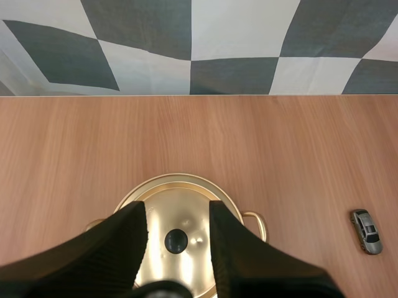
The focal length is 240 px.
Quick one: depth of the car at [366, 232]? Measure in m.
0.367 m

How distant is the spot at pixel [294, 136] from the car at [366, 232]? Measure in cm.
18.9 cm

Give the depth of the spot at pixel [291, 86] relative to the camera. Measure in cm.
47.4 cm

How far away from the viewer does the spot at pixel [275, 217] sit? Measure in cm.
38.5 cm

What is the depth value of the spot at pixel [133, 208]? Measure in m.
0.109 m

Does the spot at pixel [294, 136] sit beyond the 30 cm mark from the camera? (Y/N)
Y

